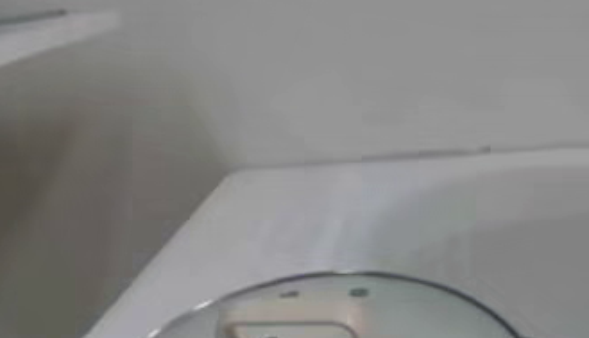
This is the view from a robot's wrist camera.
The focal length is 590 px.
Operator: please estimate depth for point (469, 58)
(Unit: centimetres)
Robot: 65.1 cm.
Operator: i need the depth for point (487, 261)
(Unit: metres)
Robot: 0.459 m.
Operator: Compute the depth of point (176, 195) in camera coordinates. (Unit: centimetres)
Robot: 80.0 cm.
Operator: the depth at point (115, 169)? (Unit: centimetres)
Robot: 80.5 cm.
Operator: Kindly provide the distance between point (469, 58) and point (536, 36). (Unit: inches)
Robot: 2.9 in.
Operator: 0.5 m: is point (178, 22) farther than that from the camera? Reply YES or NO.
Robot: YES.
